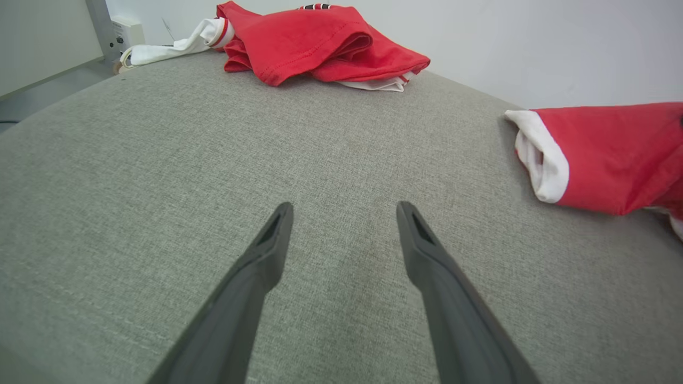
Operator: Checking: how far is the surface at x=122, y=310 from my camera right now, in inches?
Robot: about 4.7 inches
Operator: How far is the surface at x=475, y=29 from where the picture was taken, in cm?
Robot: about 49.0 centimetres
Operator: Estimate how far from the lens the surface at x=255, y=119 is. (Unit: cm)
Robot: about 20.6 centimetres
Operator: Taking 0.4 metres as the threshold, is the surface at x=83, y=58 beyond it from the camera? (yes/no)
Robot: yes
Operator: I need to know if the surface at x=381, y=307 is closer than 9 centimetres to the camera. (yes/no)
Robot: no
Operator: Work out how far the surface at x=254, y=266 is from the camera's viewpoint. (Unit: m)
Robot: about 0.073 metres
